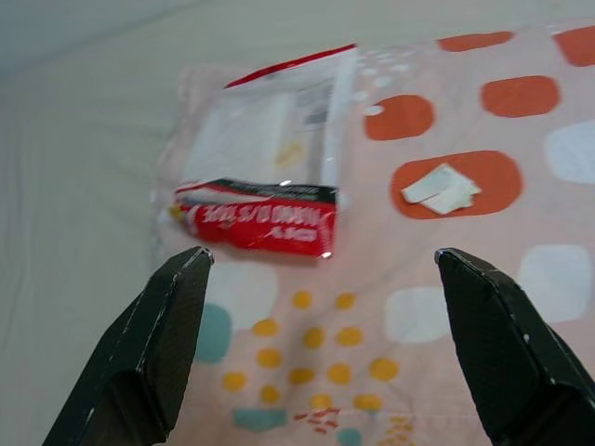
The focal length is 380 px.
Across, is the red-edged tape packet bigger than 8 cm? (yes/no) No
